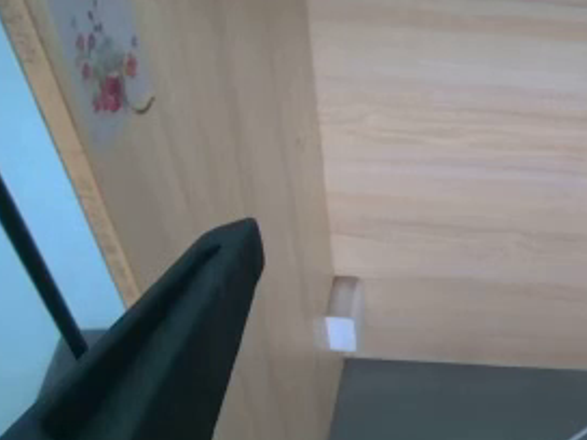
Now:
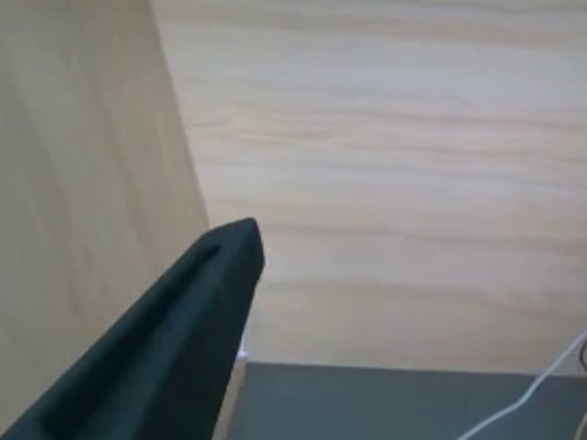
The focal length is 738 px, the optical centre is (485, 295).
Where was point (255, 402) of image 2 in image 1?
[365, 398]
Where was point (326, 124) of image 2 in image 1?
[462, 123]
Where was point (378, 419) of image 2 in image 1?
[480, 415]
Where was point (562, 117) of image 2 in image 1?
out of view
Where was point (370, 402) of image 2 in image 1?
[470, 398]
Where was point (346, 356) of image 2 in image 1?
[443, 353]
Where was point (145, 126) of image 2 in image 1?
[300, 125]
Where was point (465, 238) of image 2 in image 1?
[580, 237]
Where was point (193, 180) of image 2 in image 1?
[323, 178]
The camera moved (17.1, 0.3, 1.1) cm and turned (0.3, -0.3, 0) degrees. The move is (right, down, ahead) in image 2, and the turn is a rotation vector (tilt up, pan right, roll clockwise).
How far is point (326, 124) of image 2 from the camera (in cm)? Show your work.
Match in image 1: (462, 123)
Lens distortion: small
Corrected for the turn = (462, 123) rotated by (-0.3, 0.3, 0) degrees = (466, 127)
Parallax in x = 466 - 326 = 140 px
Pixels from centre = 466 - 485 = -19 px
Depth = (focal length * move right - pixels from centre * move ahead) / parallax = (738 * 17.1 - (-19) * 1.1) / 140 = (12619.8 - (-20.9)) / 140 = 12640.7 / 140 = 90.3 cm
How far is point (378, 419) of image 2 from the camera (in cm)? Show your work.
Match in image 1: (480, 415)
Lens distortion: small
Corrected for the turn = (480, 415) rotated by (-0.3, 0.3, 0) degrees = (484, 419)
Parallax in x = 484 - 378 = 106 px
Pixels from centre = 484 - 485 = -1 px
Depth = (focal length * move right - pixels from centre * move ahead) / parallax = (738 * 17.1 - (-1) * 1.1) / 106 = (12619.8 - (-1.1)) / 106 = 12620.9 / 106 = 119.1 cm
